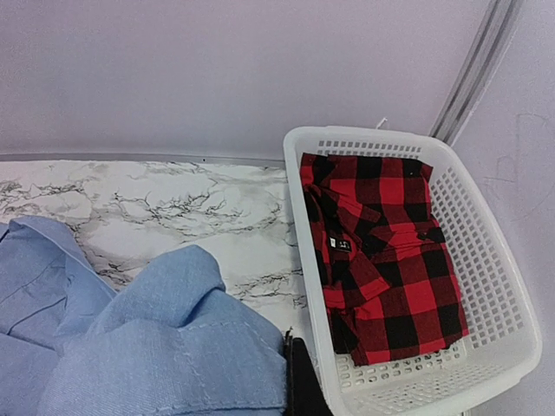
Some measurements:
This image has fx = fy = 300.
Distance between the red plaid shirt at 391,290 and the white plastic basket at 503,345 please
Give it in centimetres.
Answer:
Approx. 16.3 cm.
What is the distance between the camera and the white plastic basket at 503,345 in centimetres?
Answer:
Approx. 25.0 cm.
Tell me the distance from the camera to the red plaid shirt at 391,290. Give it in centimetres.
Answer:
Approx. 32.9 cm.
